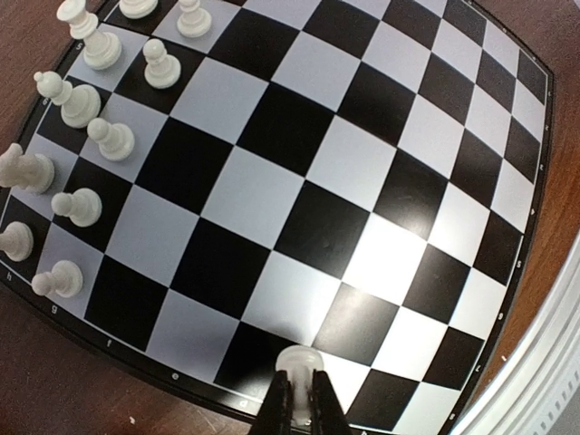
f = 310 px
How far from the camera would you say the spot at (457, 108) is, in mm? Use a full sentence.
The distance from the camera to the spot at (457, 108) is 136 mm.
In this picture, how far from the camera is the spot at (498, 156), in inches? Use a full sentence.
The spot at (498, 156) has a depth from the camera of 5.5 in.
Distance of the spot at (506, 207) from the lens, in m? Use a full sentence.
Measured from the camera, the spot at (506, 207) is 0.141 m away.
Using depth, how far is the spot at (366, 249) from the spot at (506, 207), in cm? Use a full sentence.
The distance from the spot at (366, 249) to the spot at (506, 207) is 8.9 cm.
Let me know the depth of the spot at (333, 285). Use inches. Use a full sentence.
The distance between the lens and the spot at (333, 285) is 4.9 in.
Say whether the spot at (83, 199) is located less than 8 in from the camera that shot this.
yes
